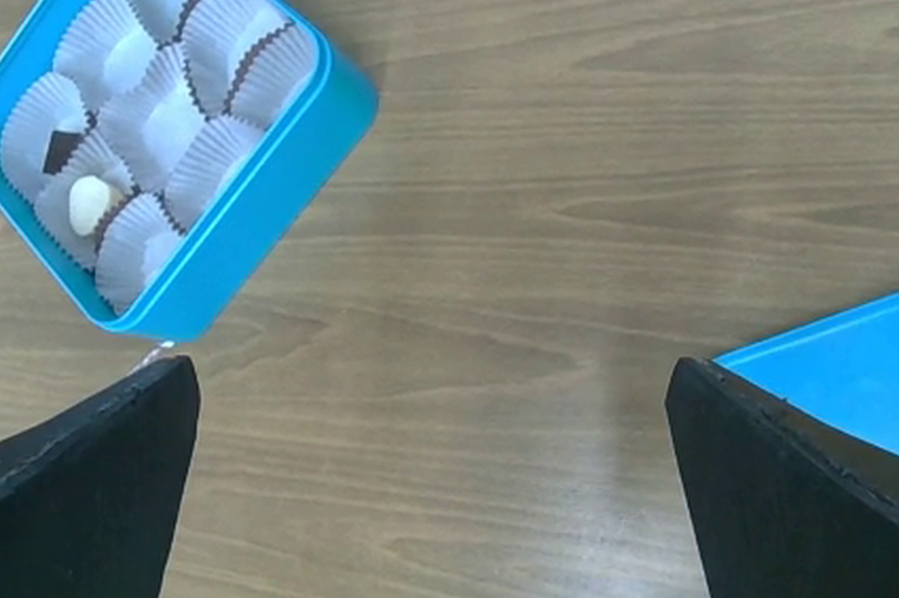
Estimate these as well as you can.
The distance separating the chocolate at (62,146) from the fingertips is 40.7 cm.
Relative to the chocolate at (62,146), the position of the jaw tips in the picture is lower.
